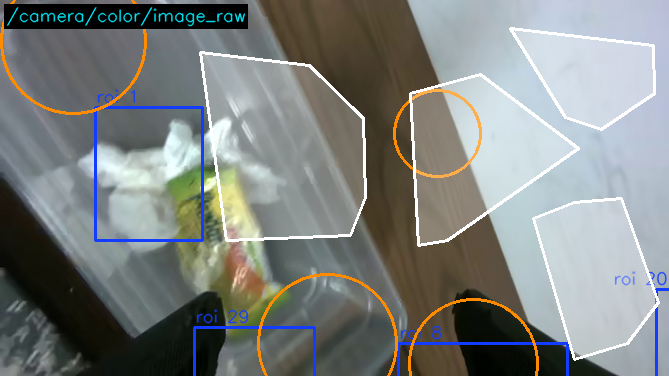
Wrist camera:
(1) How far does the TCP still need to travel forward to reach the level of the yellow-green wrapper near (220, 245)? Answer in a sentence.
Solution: Along where the gripper points, the separation between its tips and the yellow-green wrapper near (220, 245) is 5.2 inches.
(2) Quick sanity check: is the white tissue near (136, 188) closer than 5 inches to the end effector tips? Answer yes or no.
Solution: No.
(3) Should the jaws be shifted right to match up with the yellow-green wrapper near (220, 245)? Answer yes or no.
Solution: No.
